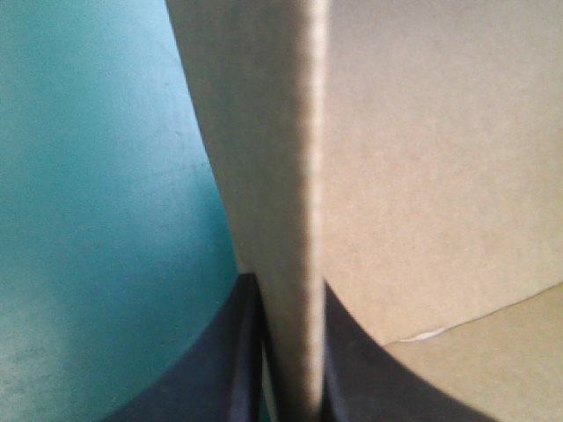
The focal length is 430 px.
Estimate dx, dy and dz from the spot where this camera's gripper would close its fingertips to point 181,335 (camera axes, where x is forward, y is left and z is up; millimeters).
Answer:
(165, 64, -64)

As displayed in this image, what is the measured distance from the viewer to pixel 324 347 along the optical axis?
79 mm

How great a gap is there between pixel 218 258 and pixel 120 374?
92mm

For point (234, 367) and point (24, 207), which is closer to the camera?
point (234, 367)

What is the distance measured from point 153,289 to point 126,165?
0.084 metres

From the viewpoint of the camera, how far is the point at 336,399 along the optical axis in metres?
0.063

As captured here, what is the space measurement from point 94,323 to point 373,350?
243 millimetres

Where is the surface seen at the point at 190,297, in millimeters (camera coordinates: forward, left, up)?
(289, 58, -72)

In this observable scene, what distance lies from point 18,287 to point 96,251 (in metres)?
0.048

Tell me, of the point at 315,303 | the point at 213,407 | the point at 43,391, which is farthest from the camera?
the point at 43,391

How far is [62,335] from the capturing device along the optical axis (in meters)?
0.270

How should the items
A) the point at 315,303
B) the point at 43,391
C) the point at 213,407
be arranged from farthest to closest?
the point at 43,391
the point at 315,303
the point at 213,407

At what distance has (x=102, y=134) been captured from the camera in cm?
29.1

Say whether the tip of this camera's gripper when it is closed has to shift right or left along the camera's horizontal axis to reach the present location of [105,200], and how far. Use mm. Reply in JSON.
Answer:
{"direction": "left", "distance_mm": 115}

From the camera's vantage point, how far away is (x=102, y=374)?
0.272 m

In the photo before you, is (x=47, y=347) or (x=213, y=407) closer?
(x=213, y=407)

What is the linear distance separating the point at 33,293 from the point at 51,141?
0.316 feet

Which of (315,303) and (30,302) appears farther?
(30,302)

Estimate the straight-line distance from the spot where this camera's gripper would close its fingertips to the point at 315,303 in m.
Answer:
0.038

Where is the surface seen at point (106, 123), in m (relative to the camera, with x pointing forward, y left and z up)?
(0.293, 0.115, 0.044)

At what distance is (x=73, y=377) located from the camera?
0.269 metres

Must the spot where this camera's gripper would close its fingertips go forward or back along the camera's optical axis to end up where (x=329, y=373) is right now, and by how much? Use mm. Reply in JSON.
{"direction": "back", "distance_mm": 49}

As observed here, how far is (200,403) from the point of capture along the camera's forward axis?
0.204ft

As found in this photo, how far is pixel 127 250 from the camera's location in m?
0.284

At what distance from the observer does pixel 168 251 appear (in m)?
0.290

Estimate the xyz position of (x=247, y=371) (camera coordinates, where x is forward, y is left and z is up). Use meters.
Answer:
(0.072, 0.005, -0.030)

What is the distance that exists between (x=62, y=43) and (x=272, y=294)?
272mm
